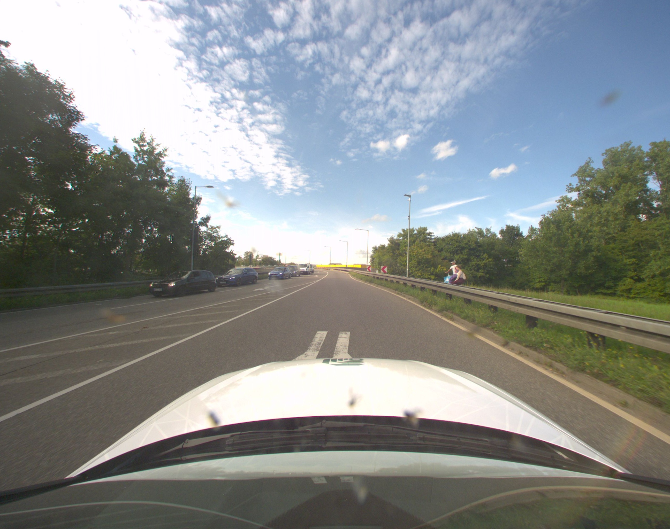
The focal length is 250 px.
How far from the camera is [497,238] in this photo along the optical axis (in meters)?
57.0

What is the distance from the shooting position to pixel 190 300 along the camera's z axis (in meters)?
11.6

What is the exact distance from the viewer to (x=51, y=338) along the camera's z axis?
5469 millimetres

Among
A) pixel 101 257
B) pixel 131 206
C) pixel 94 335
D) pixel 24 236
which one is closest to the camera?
pixel 94 335

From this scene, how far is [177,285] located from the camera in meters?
13.0

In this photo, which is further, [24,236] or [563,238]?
[563,238]

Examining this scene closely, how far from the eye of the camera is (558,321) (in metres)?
4.10

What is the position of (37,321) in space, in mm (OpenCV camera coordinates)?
(-8743, 1687, 7257)

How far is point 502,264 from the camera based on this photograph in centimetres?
4957

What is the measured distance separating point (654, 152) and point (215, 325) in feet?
27.4

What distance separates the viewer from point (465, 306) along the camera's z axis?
7.33 metres

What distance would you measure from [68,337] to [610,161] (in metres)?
10.2

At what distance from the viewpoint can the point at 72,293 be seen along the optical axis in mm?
11777

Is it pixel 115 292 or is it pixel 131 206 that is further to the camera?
pixel 131 206

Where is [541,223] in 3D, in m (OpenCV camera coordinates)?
(32.76, -6.43, 40.74)

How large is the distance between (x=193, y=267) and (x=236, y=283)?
817cm

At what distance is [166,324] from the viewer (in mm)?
6686

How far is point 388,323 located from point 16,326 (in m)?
9.90

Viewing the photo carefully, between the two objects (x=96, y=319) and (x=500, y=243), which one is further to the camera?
(x=500, y=243)

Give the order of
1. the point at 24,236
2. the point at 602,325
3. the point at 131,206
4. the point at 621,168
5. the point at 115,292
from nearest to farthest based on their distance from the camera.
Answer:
the point at 621,168 < the point at 602,325 < the point at 115,292 < the point at 131,206 < the point at 24,236

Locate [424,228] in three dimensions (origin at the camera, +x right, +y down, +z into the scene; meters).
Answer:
(16.23, -6.41, 47.92)

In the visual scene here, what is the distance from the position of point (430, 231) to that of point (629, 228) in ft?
89.8

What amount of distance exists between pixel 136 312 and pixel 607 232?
60033 millimetres
